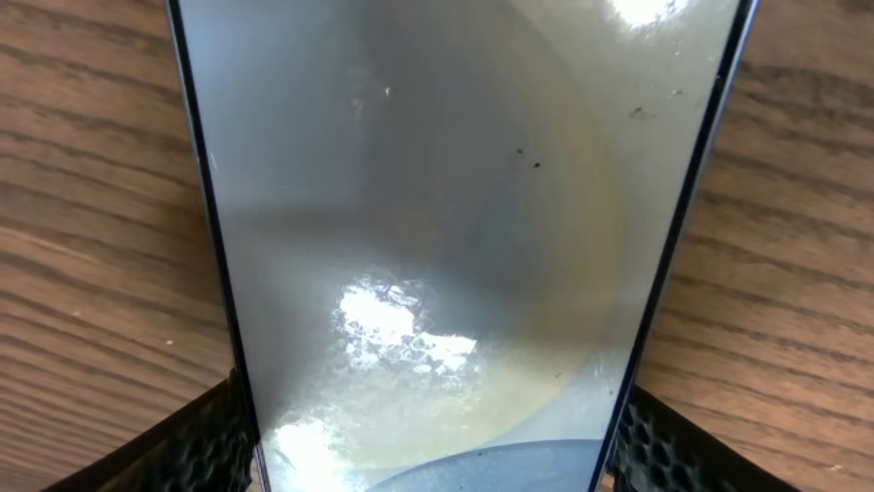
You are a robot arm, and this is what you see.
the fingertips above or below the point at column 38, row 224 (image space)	below
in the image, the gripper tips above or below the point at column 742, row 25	below
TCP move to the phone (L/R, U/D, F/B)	0.3 centimeters to the right, then 5.7 centimeters up, then 0.5 centimeters back
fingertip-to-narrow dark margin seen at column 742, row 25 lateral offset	4.4 centimeters to the right
